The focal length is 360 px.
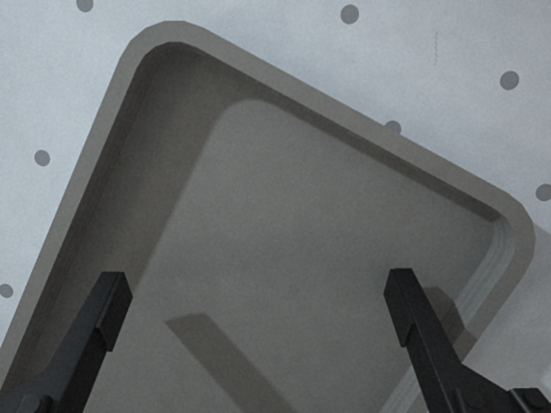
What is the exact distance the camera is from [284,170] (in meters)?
0.127

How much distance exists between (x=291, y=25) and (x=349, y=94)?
0.101 ft

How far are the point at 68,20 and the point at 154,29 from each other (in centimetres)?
4.2

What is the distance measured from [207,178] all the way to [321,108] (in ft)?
0.157

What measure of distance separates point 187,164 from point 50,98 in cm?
5.7

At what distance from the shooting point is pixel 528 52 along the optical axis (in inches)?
4.66

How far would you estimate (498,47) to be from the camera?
4.68 inches

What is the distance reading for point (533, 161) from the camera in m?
0.124

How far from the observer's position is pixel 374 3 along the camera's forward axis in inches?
4.68

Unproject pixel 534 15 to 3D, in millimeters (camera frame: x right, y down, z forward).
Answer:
(85, -62, 116)

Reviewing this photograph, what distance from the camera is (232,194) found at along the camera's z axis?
130 mm

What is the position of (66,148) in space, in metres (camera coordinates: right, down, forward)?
(-0.079, -0.022, 0.134)

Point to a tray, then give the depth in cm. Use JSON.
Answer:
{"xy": [258, 242], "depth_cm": 13.3}

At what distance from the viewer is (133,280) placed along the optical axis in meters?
0.138

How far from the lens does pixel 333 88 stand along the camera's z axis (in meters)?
0.124
